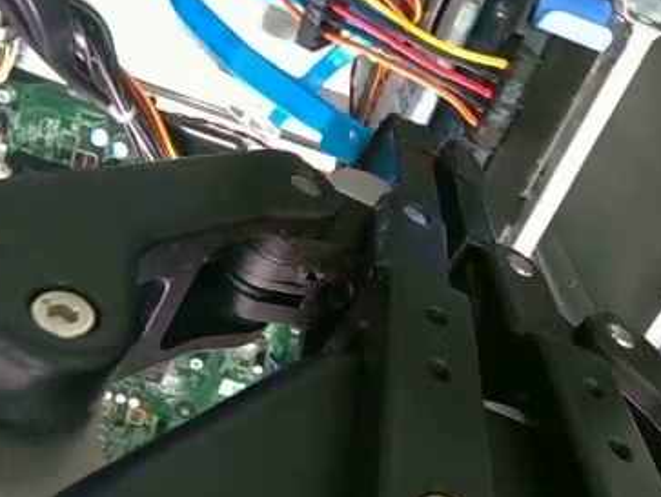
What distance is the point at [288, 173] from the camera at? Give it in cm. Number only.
11.2

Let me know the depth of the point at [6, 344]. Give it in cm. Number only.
6.6

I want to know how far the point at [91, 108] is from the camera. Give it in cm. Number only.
31.9

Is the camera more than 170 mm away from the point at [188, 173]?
No

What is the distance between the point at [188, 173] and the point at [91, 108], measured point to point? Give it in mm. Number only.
241

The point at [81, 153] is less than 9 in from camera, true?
No

